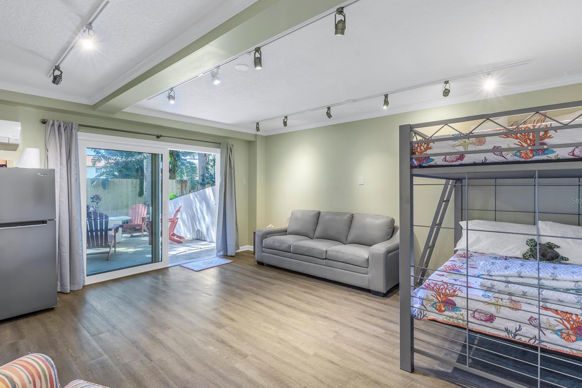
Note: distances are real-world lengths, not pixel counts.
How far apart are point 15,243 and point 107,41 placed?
241cm

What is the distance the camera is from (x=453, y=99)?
12.7ft

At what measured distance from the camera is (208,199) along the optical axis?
7.25m

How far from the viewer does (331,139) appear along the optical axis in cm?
524

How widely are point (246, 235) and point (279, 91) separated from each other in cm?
356

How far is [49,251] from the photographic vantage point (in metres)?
3.27

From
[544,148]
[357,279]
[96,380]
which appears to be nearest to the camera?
[544,148]

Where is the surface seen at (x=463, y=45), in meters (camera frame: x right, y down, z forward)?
(1.44, -1.24, 2.50)

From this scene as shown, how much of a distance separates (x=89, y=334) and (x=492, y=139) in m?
3.68

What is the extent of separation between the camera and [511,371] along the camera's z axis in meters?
2.18

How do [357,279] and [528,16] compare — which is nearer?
[528,16]

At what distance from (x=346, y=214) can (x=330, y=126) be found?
5.30 ft

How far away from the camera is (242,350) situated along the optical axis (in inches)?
96.9

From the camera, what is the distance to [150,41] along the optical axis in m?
2.39

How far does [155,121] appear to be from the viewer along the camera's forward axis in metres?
4.53

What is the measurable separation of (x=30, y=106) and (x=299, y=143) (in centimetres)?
405

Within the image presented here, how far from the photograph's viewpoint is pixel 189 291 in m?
3.87

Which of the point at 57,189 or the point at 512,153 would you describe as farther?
the point at 57,189

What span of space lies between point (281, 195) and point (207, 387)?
14.1 feet

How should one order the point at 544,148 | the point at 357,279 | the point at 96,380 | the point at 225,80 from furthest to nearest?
1. the point at 357,279
2. the point at 225,80
3. the point at 96,380
4. the point at 544,148

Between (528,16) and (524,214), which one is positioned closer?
(528,16)

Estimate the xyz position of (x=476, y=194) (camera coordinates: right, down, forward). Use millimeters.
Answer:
(2355, 14, 3757)

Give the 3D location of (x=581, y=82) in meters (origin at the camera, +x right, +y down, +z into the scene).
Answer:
(3.05, -1.17, 3.17)
